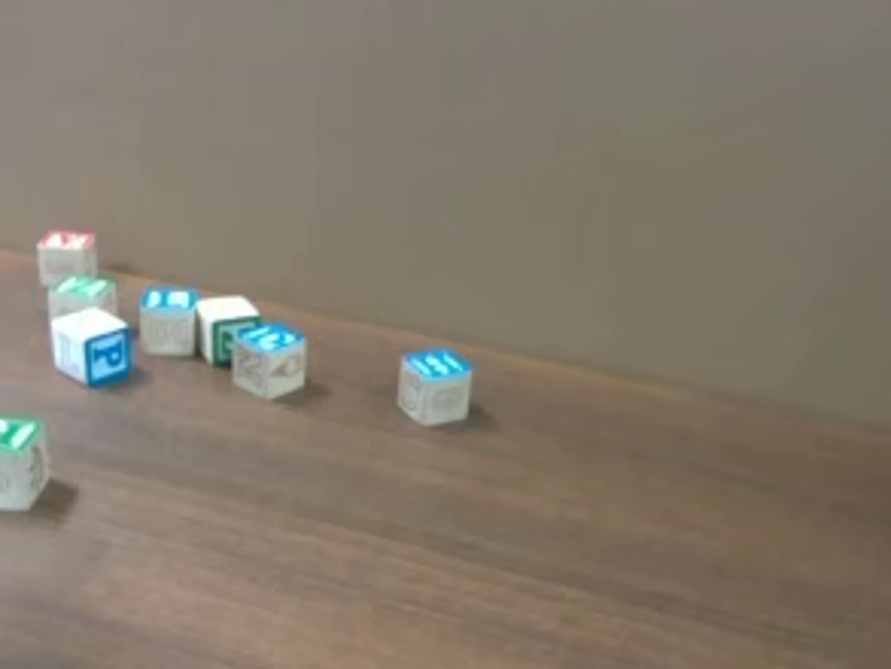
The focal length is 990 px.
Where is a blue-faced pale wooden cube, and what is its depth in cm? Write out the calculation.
Location: (86, 336)
Edge pixels: (53, 351), (128, 343)
Apparent size = √((128 - 53)² + (351 - 343)²) = 75 px
Real size ≈ 4.1 cm
Distance from the camera = focal length × real size / apparent size = 990 × 4.1 / 75 = 54.1 cm
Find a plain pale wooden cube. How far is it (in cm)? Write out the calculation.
Location: (4, 442)
Edge pixels: (3, 418), (3, 509)
Apparent size = 509 - 418 = 91 px
Real size ≈ 4.0 cm
Distance from the camera = focal length × real size / apparent size = 990 × 4.0 / 91 = 43.5 cm
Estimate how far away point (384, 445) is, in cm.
52.3
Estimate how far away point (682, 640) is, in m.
0.406
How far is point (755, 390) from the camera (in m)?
0.624
